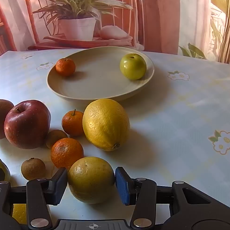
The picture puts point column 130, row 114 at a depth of 254mm.
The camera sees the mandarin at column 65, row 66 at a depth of 319mm.
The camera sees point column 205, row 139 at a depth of 212mm.
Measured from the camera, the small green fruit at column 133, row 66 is 286mm away.
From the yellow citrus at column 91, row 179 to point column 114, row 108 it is 88mm.
